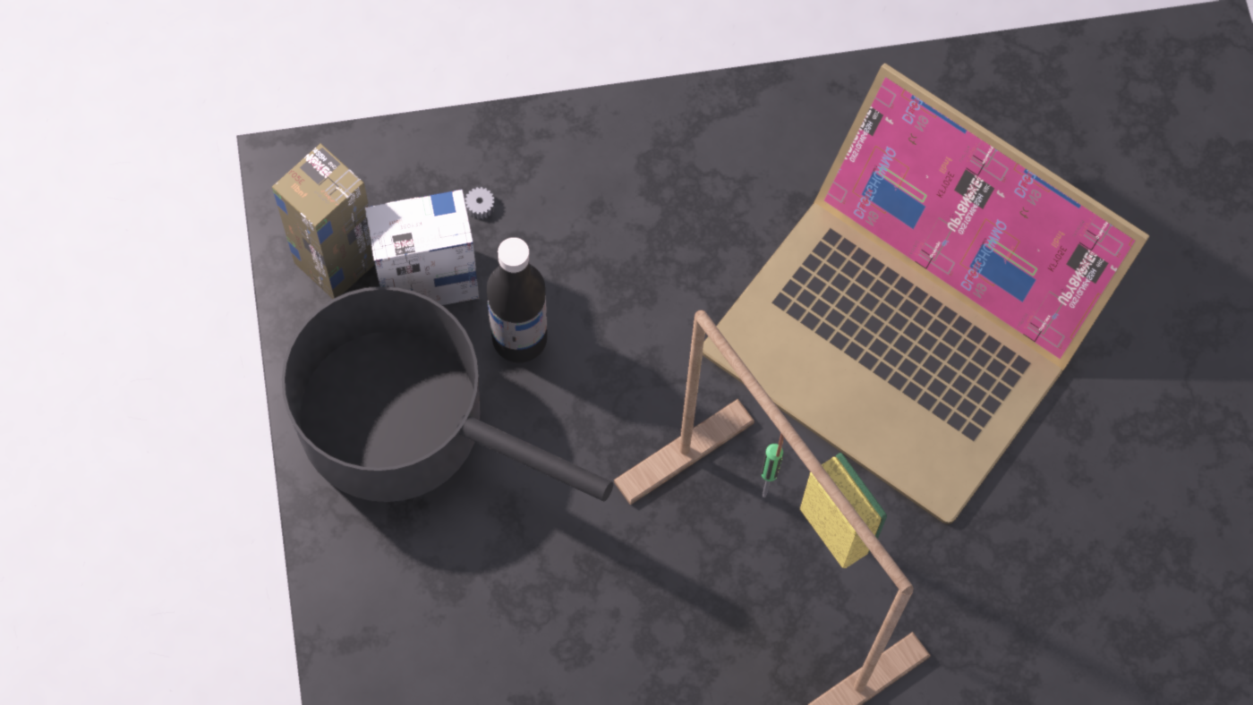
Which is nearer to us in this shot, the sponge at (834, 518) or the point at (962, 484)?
When the sponge at (834, 518) and the point at (962, 484) are compared by distance to the camera, the closer is the sponge at (834, 518).
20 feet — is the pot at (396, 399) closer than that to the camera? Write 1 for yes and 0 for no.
1
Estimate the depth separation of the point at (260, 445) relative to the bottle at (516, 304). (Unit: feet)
The difference in camera distance, the point at (260, 445) minus the bottle at (516, 304), is 3.4 feet.
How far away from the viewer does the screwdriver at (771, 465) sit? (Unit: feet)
The screwdriver at (771, 465) lies at roughly 7.2 feet from the camera.
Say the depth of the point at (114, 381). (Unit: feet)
The camera sees the point at (114, 381) at a depth of 11.3 feet.
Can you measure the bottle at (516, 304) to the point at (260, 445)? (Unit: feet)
Between the bottle at (516, 304) and the point at (260, 445), the distance is 3.7 feet.
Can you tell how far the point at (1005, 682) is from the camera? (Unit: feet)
From where the picture was taken, the point at (1005, 682) is about 7.9 feet away.
